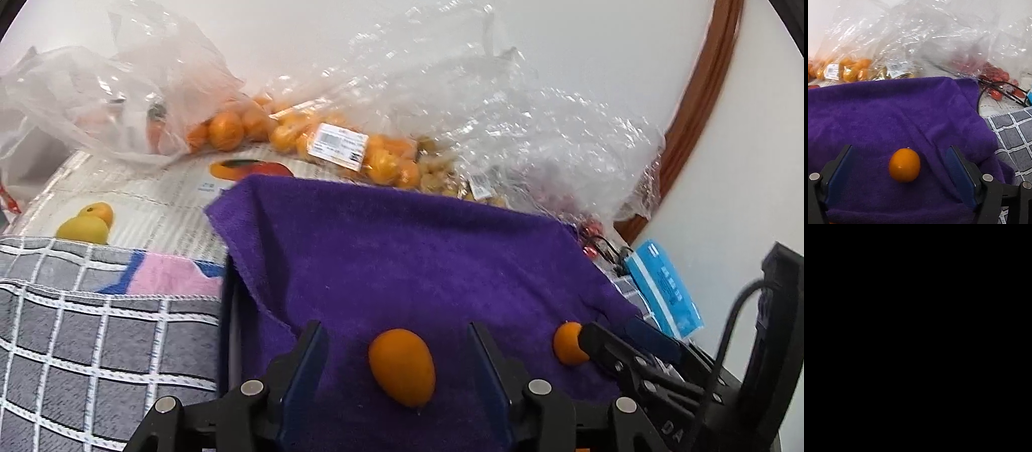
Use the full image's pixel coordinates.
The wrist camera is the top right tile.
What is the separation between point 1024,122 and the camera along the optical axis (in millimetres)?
200

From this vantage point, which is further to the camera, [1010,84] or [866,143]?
[1010,84]

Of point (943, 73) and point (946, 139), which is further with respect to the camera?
point (943, 73)

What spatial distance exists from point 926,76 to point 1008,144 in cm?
18.9

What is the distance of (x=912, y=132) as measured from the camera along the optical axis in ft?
0.630

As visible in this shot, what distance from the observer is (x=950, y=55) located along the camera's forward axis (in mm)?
247

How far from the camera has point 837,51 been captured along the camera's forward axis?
11.44 inches

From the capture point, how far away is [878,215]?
0.092m

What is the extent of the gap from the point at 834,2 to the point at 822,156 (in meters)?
0.376

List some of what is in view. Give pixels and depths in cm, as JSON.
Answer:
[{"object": "round fruit", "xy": [904, 165], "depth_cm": 13.4}]

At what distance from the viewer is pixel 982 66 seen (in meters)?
0.260

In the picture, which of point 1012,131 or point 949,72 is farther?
point 949,72

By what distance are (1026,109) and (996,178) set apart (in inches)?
6.89

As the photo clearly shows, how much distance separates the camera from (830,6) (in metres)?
0.268

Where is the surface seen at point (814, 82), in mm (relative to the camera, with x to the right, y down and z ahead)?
(-280, -80, 320)

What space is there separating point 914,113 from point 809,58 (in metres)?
0.365

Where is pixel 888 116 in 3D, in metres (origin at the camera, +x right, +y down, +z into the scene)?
(-0.047, 0.007, 0.218)

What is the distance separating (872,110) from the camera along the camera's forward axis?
229mm
